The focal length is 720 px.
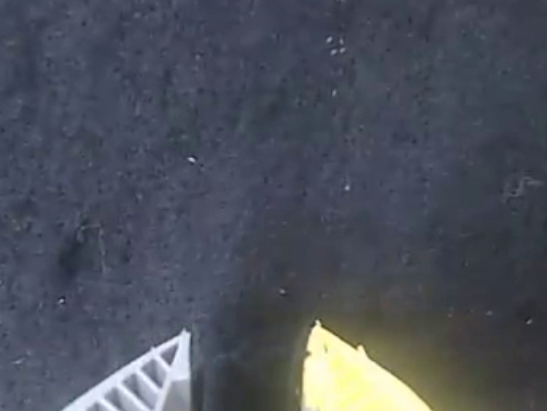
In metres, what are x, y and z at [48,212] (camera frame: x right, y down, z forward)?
(-0.043, 0.001, 0.139)

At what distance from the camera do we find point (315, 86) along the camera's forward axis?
0.14 metres

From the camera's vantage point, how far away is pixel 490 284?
13.5cm

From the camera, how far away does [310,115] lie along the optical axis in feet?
0.45

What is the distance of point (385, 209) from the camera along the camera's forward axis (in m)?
0.14

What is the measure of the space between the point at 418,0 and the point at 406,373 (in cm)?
7.0

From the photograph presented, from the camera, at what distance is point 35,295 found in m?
0.14

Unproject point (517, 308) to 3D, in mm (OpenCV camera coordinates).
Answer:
(46, 19, 135)

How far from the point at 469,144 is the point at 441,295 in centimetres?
2.9

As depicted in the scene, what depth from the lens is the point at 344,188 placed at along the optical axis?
0.14 metres

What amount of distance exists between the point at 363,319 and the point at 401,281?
0.40 inches

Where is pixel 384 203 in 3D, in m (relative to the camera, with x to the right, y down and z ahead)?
(0.021, 0.000, 0.137)

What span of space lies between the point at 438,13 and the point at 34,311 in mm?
95

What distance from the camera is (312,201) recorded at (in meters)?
0.14

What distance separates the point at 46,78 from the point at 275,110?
0.04m

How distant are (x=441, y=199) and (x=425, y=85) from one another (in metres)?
0.02

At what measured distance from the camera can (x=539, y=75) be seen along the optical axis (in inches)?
5.43

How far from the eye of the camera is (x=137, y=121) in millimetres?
140
